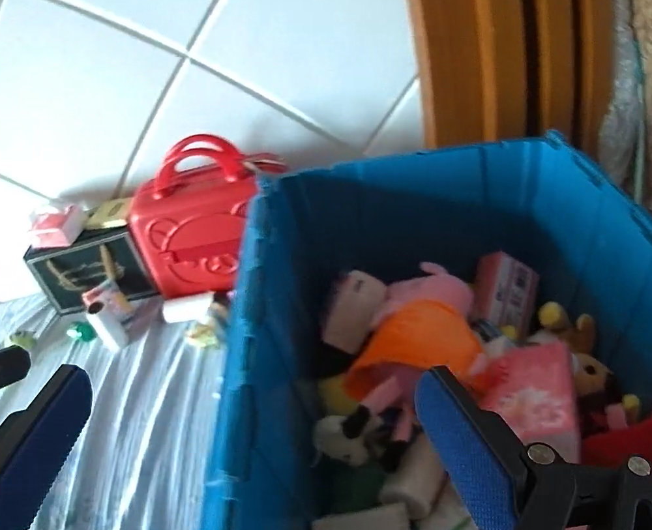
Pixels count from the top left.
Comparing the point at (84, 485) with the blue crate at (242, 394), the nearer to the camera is the blue crate at (242, 394).
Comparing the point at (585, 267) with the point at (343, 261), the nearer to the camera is the point at (585, 267).
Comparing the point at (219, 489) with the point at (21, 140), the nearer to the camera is the point at (219, 489).
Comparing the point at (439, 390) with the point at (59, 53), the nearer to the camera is the point at (439, 390).
